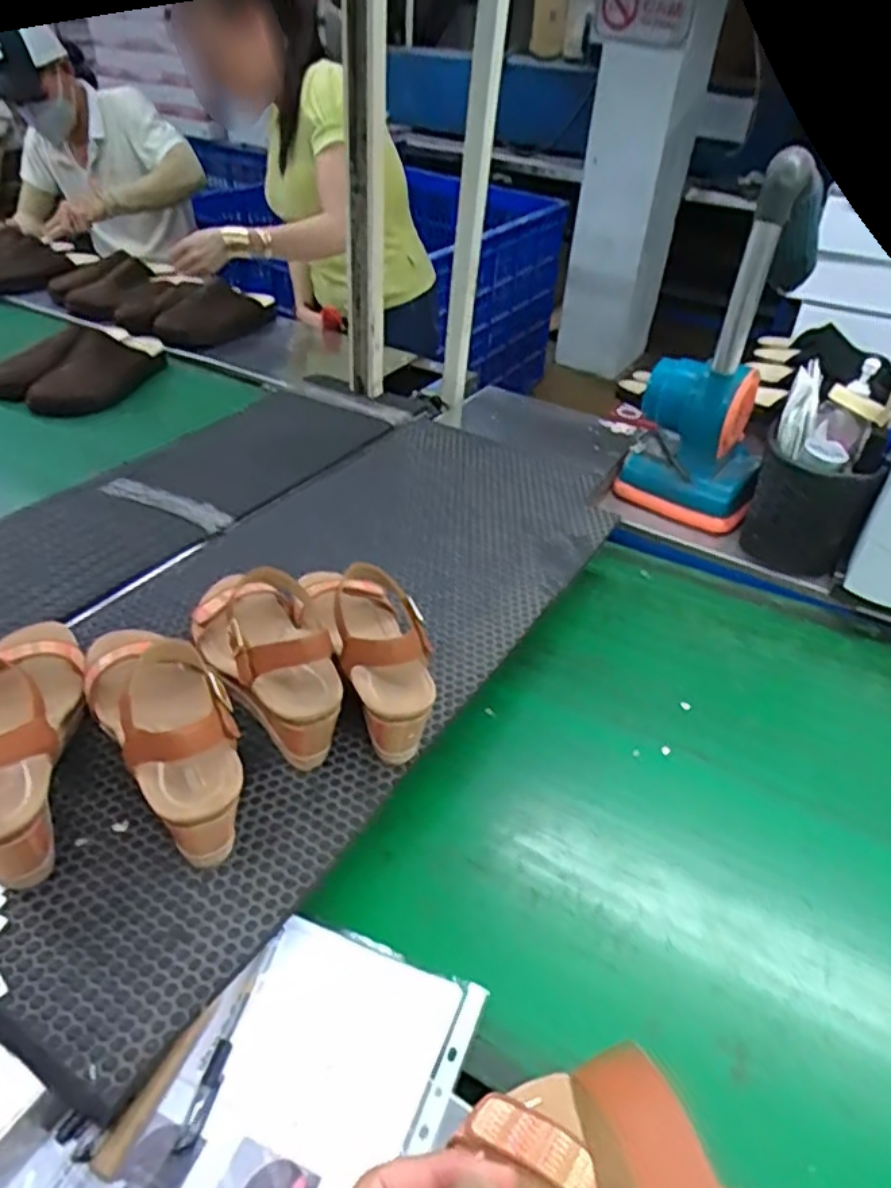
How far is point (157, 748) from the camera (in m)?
0.545
